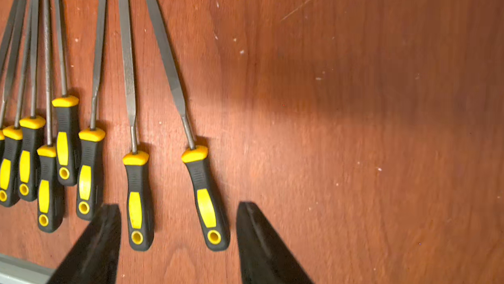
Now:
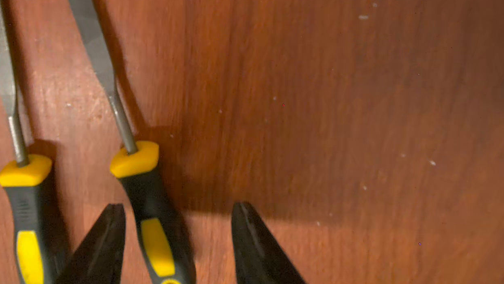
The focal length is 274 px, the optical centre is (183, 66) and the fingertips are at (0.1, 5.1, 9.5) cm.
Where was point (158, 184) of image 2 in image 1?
[207, 168]
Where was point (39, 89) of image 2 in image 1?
[145, 114]
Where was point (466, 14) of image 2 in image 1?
[378, 77]
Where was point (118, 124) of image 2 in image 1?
[185, 134]
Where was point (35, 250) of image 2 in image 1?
[138, 204]
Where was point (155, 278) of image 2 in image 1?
[204, 228]
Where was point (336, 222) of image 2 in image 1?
[321, 208]
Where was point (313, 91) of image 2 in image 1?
[295, 120]
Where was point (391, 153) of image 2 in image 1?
[350, 161]
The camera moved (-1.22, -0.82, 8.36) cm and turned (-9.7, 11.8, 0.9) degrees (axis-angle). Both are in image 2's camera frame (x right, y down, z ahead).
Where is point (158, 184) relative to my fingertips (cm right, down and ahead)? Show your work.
Match in image 1: (207, 168)
Lens distortion: small
With the camera's turn undone = (207, 168) rotated by (9.7, -11.8, -0.9) degrees = (152, 118)
Shift in y = 118 − 184 = -66 px
Pixels from centre = 118 − 66 = 52 px
Depth = (focal length × move down − pixels from centre × move ahead) / shift = (274 × (-0.82) − 52 × 8.36) / (-66) = (-224.68 − 434.72) / (-66) = -659.4 / (-66) = 10.0 cm
Right of the camera ≈ -0.9 cm
Down from the camera ≈ 4.0 cm
From the fingertips = (right, down, depth) − fingertips = (-0.9, 4.0, 10.0) − (0.1, 5.1, 9.5) = (-1.0, -1.1, 0.5) cm
Between the fingers? maybe
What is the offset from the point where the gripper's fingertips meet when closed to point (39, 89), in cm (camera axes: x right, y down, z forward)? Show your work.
Match in image 1: (145, 114)
Lens distortion: small
With the camera's turn undone = (145, 114) rotated by (9.7, -11.8, -0.9) degrees = (86, 69)
Shift in x = 86 − 39 = 47 px
Pixels from centre = 86 − 183 = -97 px
Depth = (focal length × move right − pixels from centre × move ahead) / shift = (274 × (-1.22) − (-97) × 8.36) / 47 = (-334.28 − (-810.92)) / 47 = 476.64 / 47 = 10.1 cm
Right of the camera = (x − centre x) × depth / focal length = (39 − 183) × 10.1 / 274 = -5.3 cm
Down from the camera = (y − centre y) × depth / focal length = (89 − 66) × 10.1 / 274 = 0.8 cm
From the fingertips = (right, down, depth) − fingertips = (-5.3, 0.8, 10.1) − (0.1, 5.1, 9.5) = (-5.4, -4.3, 0.6) cm
Between the fingers? no
